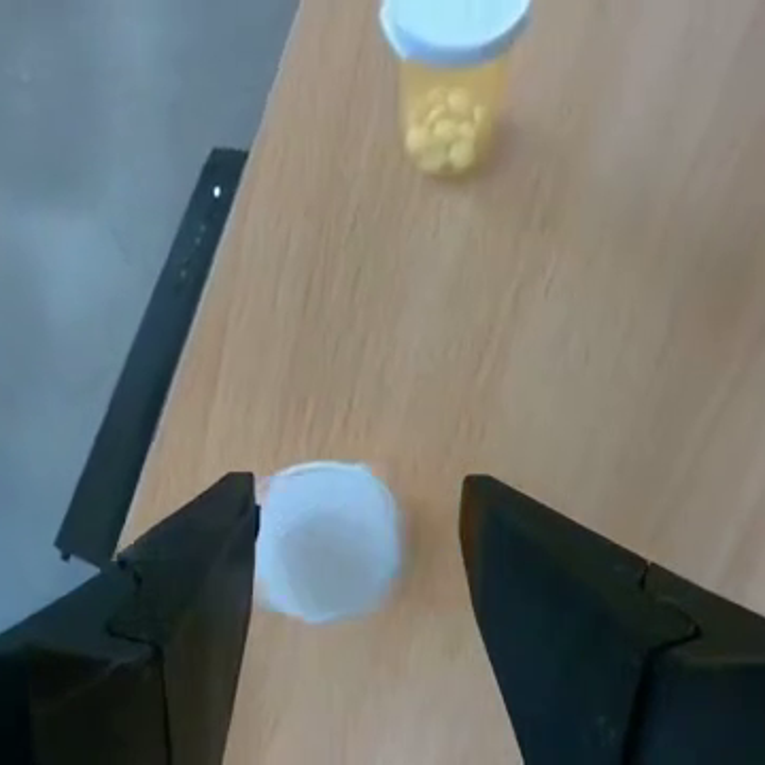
Q1. How do I reposition the tool tip sideways and up or down so it's aimed at the yellow bottle located at column 453, row 35, in cm? Count right and up as positive.
A1. (+1.5, +7.2)

Q2. Moving forward 1.6 centimeters along where it's aimed, does the hand stay short of the yellow bottle located at column 453, row 35?
A2. yep

